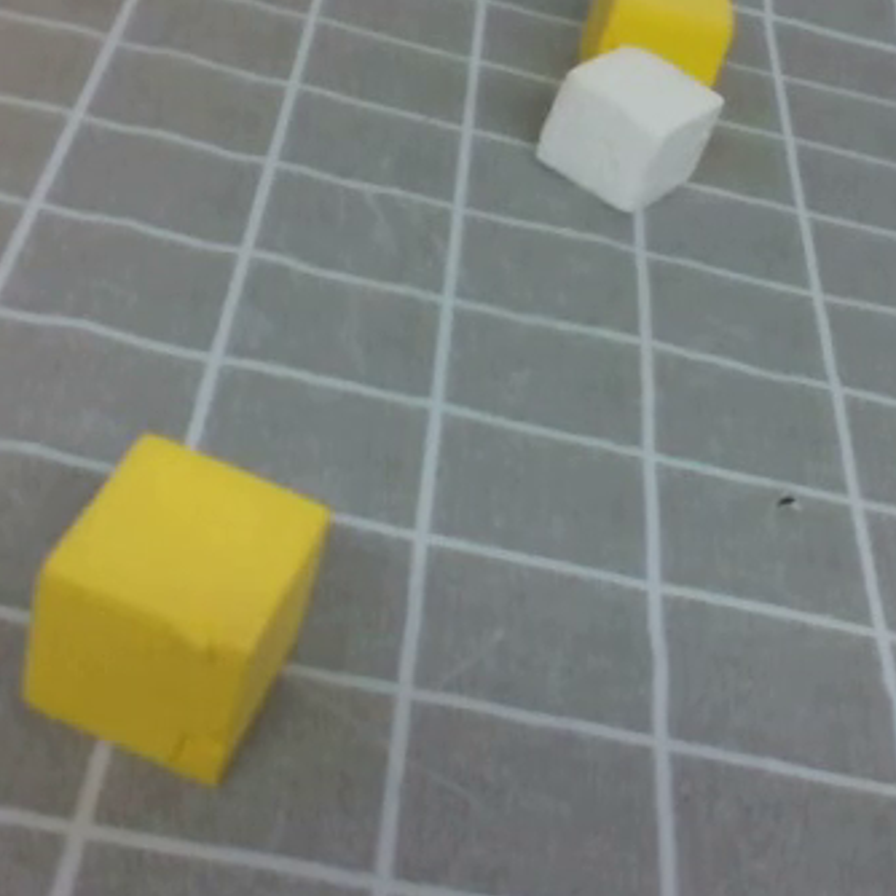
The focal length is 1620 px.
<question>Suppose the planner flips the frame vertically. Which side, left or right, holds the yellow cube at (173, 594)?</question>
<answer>Left</answer>
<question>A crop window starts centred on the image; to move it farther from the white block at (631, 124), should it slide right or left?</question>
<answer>Left</answer>
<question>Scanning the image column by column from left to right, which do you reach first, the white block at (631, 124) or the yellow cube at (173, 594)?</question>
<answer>The yellow cube</answer>
